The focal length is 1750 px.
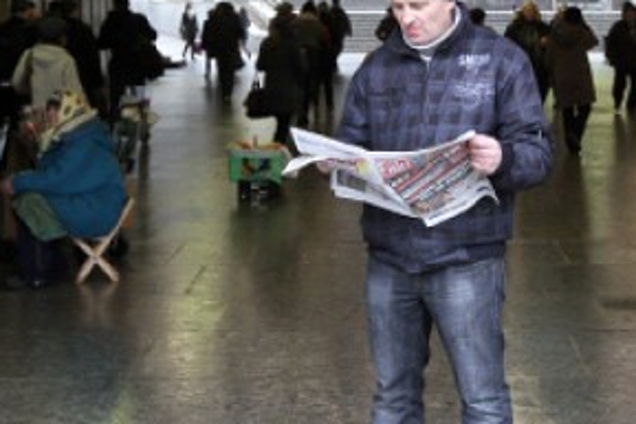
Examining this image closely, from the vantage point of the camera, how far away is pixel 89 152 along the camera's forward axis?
9.63 m

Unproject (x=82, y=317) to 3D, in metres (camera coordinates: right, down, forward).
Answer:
(-1.19, 0.53, 8.96)

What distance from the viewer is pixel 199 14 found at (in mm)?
64183

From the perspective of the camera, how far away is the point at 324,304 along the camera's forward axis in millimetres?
9234

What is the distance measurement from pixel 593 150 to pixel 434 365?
1119 centimetres

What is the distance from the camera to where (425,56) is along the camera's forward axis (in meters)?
4.97

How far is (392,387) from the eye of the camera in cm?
517

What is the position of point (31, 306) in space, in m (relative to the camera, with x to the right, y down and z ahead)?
(-1.50, 0.50, 9.32)

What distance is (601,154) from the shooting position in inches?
706

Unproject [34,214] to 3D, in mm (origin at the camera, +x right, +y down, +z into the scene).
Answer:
(-1548, 11, 9665)

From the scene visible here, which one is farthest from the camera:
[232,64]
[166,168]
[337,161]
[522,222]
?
[232,64]

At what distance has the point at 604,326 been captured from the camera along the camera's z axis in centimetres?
851

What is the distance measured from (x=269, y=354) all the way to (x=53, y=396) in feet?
3.71

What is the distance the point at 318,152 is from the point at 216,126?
18361mm

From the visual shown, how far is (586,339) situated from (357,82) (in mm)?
3382

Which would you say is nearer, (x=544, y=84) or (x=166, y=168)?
(x=166, y=168)

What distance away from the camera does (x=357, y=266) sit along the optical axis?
34.5 ft

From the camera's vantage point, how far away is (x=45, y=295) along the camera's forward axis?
31.7 ft

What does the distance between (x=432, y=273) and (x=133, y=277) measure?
5.35m

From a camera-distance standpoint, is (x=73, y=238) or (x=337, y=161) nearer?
(x=337, y=161)

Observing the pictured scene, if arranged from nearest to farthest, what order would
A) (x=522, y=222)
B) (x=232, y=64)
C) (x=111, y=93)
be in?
(x=522, y=222) → (x=111, y=93) → (x=232, y=64)

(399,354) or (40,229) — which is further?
(40,229)

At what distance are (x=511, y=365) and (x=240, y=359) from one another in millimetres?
1208
